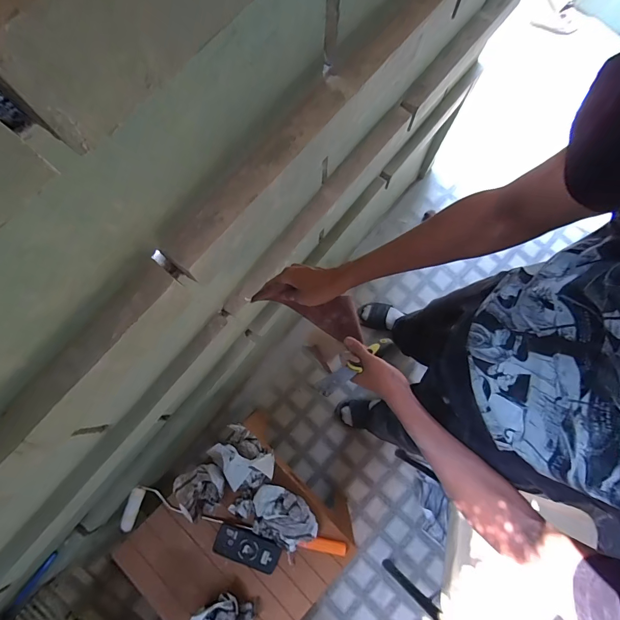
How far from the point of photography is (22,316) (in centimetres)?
32.2

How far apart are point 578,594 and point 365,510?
3.920ft

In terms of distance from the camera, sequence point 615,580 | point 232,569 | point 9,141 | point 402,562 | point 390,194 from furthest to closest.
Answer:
1. point 390,194
2. point 402,562
3. point 232,569
4. point 615,580
5. point 9,141

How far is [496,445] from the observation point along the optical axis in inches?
17.75

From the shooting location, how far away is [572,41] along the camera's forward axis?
2.02 metres

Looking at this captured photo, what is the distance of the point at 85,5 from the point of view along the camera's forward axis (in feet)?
0.57

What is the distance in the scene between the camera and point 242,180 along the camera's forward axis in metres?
0.45

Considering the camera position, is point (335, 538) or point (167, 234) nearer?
point (167, 234)

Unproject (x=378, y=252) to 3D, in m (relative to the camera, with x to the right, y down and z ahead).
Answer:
(0.101, -0.085, 0.526)

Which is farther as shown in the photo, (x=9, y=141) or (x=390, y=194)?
(x=390, y=194)

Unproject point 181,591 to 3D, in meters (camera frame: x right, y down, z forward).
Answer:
(-0.332, 0.728, 0.921)

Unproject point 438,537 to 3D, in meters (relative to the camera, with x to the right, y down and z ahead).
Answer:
(0.475, 0.842, 1.320)

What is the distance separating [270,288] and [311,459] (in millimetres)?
1054

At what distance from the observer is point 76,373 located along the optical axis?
39.6 centimetres

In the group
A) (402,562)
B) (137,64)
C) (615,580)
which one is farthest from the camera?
(402,562)

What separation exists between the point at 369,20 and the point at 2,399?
24.71 inches

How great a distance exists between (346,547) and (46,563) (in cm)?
73.4

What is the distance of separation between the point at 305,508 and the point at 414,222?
131.1 centimetres

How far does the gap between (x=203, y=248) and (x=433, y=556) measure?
4.760 feet

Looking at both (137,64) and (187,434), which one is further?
(187,434)

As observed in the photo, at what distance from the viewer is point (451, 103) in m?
1.19

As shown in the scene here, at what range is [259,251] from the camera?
27.24 inches

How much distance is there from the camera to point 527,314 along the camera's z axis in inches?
15.18
